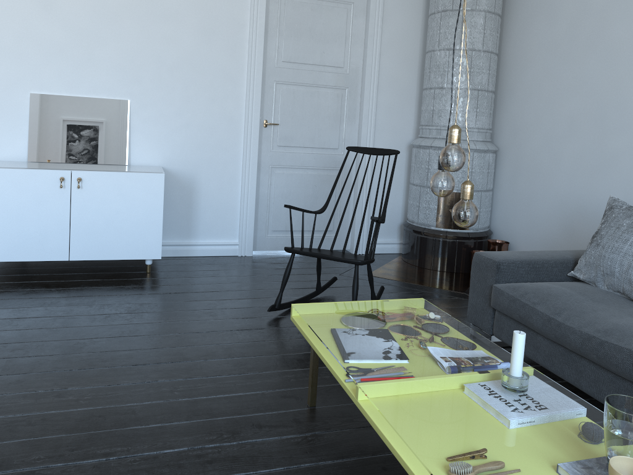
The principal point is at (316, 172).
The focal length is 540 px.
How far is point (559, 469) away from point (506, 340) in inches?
335

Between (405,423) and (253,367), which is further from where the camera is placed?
(405,423)

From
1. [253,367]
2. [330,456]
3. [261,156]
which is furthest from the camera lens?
[261,156]

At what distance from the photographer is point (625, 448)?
3.86 ft

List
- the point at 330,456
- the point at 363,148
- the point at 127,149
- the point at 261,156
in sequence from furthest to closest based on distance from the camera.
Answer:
the point at 261,156, the point at 127,149, the point at 363,148, the point at 330,456

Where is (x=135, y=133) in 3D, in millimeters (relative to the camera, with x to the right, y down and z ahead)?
(-1415, -307, 4261)

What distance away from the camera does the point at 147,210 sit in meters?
3.80

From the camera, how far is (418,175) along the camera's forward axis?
464 centimetres

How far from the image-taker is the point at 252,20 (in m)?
4.43

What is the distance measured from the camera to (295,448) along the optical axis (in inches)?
74.6

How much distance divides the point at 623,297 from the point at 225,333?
6.57 feet

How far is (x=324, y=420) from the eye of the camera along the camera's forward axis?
208 centimetres

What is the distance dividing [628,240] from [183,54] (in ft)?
10.9

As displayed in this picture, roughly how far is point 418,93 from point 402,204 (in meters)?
1.04

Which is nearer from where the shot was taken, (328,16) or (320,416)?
(320,416)

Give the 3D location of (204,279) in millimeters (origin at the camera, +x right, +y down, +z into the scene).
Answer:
(-795, 755, 3855)

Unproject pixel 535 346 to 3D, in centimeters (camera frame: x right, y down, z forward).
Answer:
(103, 82, 256)

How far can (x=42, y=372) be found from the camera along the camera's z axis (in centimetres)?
234

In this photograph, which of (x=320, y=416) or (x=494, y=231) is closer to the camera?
(x=320, y=416)

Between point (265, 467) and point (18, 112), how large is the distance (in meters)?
3.31

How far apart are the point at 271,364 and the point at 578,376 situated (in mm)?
1343

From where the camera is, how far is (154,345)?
2685 millimetres

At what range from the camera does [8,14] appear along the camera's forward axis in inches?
154
